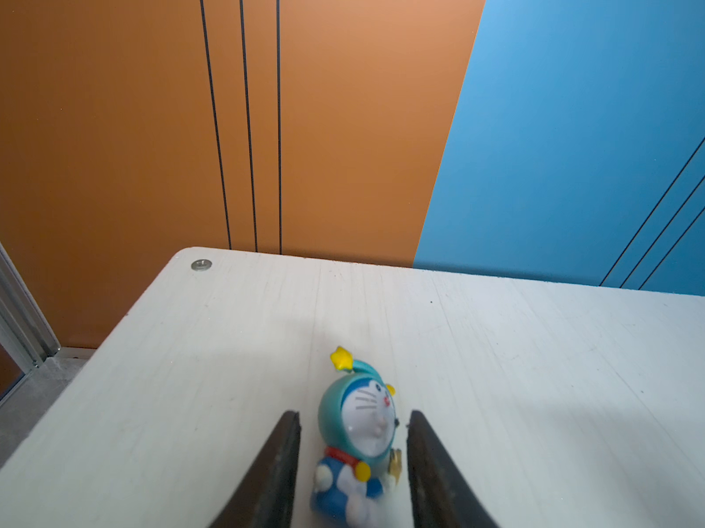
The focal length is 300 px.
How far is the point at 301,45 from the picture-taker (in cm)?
30.0

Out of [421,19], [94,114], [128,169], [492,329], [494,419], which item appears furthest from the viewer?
[128,169]

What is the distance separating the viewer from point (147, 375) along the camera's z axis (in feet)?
0.421

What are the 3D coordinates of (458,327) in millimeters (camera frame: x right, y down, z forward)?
(63, 35, 176)

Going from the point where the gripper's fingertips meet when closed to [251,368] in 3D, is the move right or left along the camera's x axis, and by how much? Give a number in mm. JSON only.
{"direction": "left", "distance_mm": 47}

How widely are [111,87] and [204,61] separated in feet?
0.353

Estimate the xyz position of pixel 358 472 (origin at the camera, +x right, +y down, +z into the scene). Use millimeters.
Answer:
(2, 60, 91)

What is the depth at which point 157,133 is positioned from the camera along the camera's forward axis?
345 mm

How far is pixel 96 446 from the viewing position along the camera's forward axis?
0.106m

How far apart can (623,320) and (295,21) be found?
14.38 inches

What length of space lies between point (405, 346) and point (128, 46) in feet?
1.254

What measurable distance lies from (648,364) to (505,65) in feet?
0.956

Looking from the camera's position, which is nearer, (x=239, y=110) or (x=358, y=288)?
(x=358, y=288)

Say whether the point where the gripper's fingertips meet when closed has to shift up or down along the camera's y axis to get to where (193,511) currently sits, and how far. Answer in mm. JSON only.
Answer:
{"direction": "down", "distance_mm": 25}

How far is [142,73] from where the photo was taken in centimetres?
31.1

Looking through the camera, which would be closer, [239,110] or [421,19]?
[421,19]

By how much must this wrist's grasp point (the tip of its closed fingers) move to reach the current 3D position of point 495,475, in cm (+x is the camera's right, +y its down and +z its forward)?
(5.4, 2.7, 1.9)

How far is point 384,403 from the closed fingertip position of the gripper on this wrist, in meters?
0.012

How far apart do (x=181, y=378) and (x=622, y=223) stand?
0.560 meters

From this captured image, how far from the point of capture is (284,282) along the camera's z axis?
18.8 centimetres

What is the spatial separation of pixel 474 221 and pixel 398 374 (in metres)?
0.330

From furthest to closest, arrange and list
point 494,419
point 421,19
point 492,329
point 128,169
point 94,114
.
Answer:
point 128,169 > point 94,114 > point 421,19 > point 492,329 > point 494,419

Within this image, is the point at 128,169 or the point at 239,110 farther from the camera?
the point at 128,169

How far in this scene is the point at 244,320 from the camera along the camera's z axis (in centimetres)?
15.9

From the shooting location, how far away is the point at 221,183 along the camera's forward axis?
14.96 inches

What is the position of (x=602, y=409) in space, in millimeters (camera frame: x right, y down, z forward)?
(121, 66, 144)

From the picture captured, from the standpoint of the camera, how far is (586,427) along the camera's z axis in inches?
5.33
